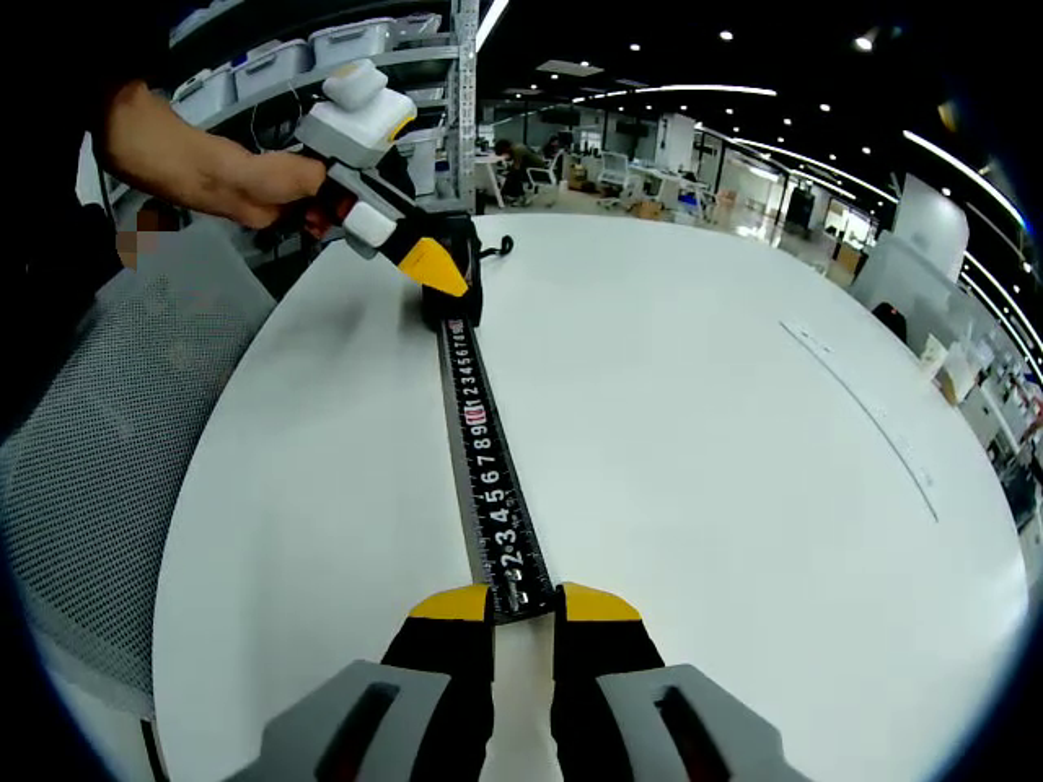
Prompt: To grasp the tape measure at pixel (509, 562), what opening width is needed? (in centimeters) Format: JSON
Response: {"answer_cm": 2.7}

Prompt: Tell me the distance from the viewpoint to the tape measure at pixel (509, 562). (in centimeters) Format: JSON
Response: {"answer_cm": 11.9}

